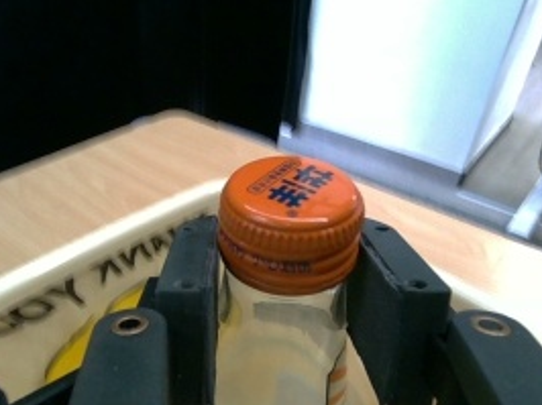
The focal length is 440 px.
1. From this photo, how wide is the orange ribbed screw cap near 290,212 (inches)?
~1.0 in
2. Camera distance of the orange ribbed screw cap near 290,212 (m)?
~0.079 m
